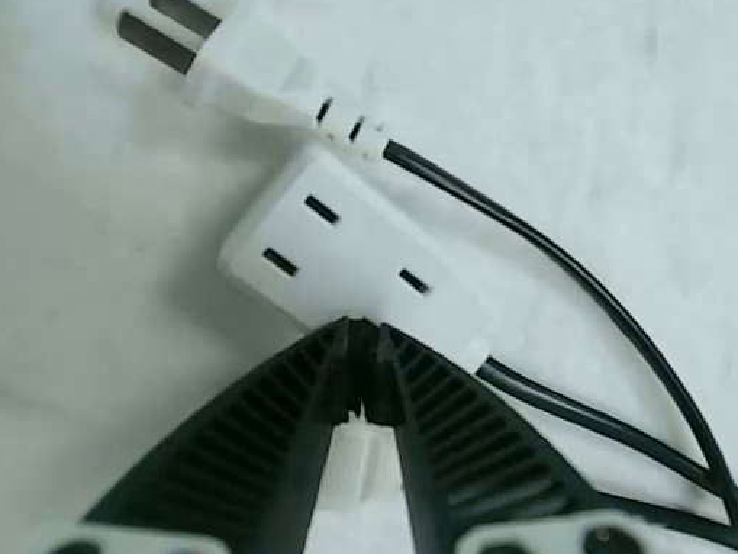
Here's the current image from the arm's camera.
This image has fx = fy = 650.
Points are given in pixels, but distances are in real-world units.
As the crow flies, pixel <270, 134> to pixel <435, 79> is 4.0 centimeters.
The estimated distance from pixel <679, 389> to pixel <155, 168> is 13.6 centimeters.
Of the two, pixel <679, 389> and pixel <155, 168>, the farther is pixel <679, 389>.
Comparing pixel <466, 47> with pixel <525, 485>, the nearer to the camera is pixel <525, 485>.
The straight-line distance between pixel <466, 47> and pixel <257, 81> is 5.3 centimeters.
